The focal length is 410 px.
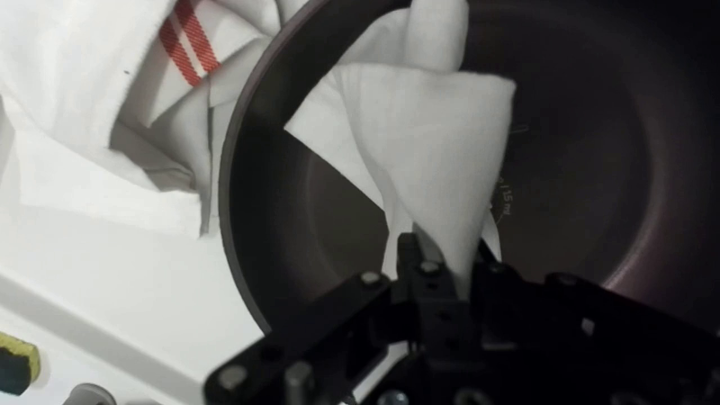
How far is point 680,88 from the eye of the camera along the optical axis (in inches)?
9.63

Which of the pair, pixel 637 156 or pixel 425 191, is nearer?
pixel 425 191

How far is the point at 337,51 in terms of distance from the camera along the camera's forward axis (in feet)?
0.79

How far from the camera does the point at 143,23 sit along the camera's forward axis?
0.21 m

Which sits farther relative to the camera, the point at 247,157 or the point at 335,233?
the point at 335,233

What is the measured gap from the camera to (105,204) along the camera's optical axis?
308 millimetres

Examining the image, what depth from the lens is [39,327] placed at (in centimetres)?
34.4

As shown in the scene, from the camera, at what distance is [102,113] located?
0.22 m

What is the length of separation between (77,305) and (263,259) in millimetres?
204

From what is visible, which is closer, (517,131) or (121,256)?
(517,131)

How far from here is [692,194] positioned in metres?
0.27

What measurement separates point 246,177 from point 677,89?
26.4 cm

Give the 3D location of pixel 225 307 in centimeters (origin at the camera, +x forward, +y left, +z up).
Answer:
(34.7, 11.4, -8.7)

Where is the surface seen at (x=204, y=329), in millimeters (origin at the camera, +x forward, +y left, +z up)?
(358, 135, -109)

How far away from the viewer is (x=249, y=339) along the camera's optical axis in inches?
13.98

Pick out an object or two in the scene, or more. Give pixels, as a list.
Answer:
- bunched towel (439,141)

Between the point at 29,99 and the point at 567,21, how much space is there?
32.1 centimetres

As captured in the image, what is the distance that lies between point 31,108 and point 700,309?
1.403 ft
